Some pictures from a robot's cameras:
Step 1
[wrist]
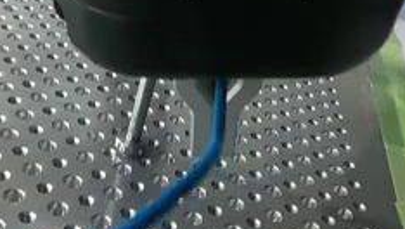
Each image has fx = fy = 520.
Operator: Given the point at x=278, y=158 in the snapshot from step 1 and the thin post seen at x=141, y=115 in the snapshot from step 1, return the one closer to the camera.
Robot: The thin post seen at x=141, y=115 in the snapshot from step 1.
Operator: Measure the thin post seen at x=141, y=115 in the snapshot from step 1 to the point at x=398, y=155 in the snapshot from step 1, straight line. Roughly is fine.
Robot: Around 7 inches.
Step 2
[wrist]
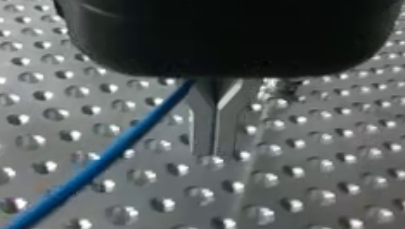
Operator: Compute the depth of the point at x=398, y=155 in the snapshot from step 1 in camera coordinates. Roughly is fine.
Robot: Around 14 inches.
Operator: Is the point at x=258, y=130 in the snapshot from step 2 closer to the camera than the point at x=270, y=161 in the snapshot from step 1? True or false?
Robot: True.
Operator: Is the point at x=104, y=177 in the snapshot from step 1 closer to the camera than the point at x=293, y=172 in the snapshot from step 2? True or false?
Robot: False.
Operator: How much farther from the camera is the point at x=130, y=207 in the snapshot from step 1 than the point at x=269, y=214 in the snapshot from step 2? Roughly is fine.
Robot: 3 inches.
